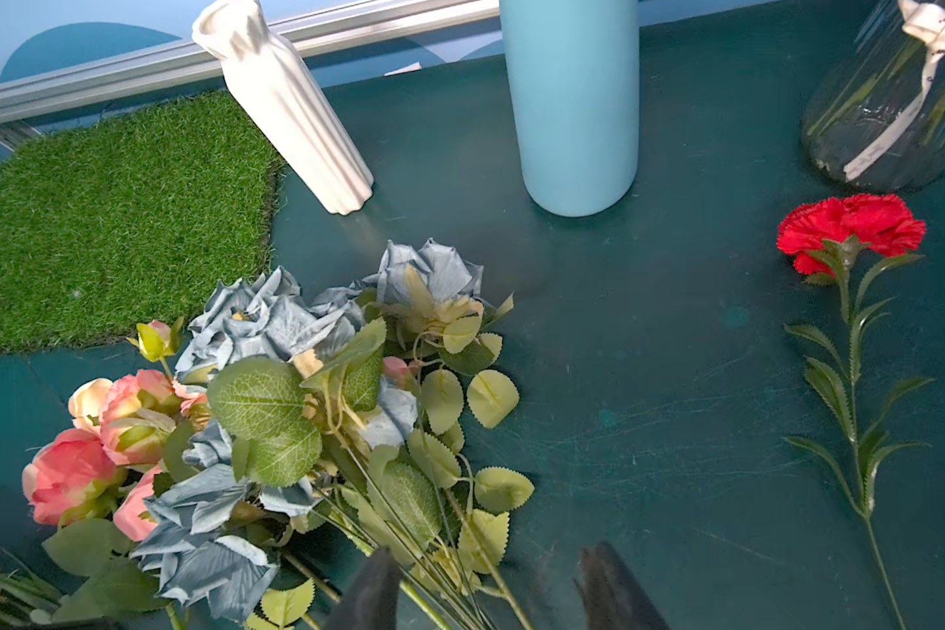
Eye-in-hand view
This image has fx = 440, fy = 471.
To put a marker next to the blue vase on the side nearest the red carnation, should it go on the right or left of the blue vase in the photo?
Right.
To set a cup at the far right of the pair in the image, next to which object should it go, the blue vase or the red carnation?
The red carnation.
